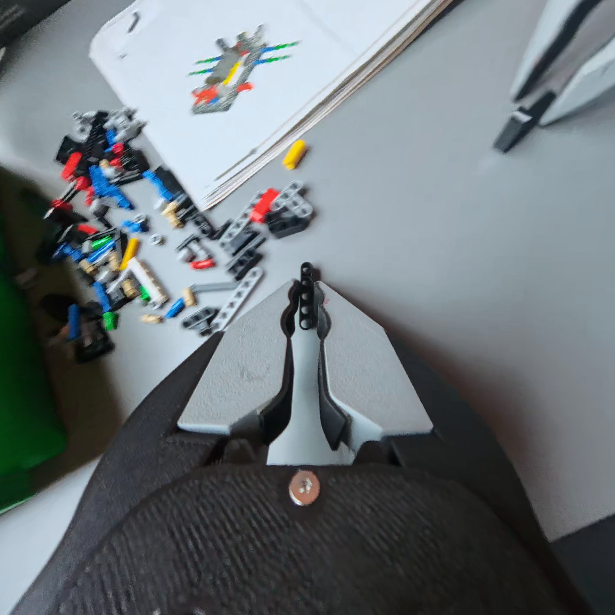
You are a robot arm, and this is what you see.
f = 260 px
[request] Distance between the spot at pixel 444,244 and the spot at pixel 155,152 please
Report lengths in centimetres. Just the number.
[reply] 21.0
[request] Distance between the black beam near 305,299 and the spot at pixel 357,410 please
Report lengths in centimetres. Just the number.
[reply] 9.0
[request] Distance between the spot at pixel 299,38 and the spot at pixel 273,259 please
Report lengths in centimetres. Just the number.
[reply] 15.4
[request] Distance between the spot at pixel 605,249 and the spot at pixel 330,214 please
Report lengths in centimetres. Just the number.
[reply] 14.2
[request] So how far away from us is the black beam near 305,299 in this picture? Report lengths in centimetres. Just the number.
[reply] 15.0
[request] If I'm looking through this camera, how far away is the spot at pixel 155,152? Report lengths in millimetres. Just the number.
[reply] 191
